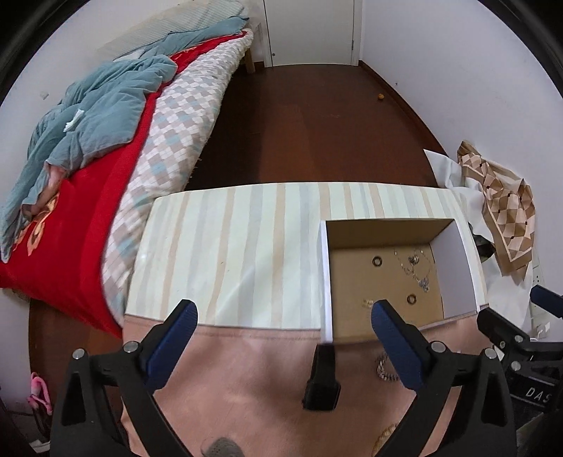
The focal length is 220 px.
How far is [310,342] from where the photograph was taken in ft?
0.75

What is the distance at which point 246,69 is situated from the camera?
155.2cm

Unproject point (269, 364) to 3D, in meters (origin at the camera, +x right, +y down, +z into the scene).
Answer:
(-0.015, 0.146, 0.220)

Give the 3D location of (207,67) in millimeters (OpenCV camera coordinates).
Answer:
(-302, -683, 617)

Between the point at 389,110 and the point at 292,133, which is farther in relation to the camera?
the point at 389,110

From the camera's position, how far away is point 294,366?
0.22 m

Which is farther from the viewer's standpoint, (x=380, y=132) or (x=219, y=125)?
(x=219, y=125)

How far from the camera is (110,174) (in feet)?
1.03

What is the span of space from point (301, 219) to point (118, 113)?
52.7cm

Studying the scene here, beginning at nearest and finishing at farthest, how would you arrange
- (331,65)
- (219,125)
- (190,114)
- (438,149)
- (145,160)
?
1. (145,160)
2. (190,114)
3. (438,149)
4. (219,125)
5. (331,65)

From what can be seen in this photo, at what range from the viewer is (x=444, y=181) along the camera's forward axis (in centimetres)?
61.1

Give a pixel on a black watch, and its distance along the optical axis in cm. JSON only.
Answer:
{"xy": [322, 378], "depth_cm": 17.1}

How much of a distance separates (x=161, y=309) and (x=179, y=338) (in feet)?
0.70

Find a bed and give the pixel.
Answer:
[105,141]

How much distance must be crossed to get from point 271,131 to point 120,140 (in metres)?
0.87

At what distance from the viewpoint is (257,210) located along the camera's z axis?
1.029 feet

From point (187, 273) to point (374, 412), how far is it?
30.8 centimetres

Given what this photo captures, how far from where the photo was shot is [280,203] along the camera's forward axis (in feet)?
1.03

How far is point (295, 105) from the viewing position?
1201 mm
